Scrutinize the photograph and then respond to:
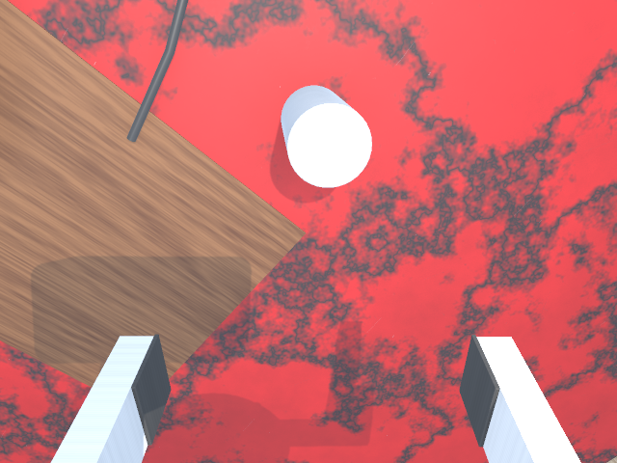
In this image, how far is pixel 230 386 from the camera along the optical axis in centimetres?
39.1

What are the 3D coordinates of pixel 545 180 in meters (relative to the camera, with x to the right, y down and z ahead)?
(0.180, -0.039, 0.339)

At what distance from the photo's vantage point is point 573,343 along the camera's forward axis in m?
0.409

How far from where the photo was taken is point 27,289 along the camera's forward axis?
33.4 centimetres

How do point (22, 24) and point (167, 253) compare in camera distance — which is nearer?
point (22, 24)

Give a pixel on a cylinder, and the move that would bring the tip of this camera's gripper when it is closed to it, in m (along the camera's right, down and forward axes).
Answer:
(325, 137), offset (0.007, -0.088, 0.092)

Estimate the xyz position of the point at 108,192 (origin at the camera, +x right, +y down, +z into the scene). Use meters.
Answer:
(-0.139, -0.027, 0.310)

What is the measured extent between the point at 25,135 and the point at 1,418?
0.253 meters

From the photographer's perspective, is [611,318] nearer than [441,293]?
No

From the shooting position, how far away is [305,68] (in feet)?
0.952

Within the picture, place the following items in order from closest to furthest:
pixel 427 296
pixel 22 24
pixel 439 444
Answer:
pixel 22 24 → pixel 427 296 → pixel 439 444

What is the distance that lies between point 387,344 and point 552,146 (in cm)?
20.5

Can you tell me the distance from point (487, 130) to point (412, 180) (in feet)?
0.206

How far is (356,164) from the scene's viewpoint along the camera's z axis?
0.768 feet

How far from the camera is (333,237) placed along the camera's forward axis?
0.342 m

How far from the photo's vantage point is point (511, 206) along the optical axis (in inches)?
13.60

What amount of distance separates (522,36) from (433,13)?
0.063 meters

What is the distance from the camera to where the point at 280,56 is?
286 millimetres
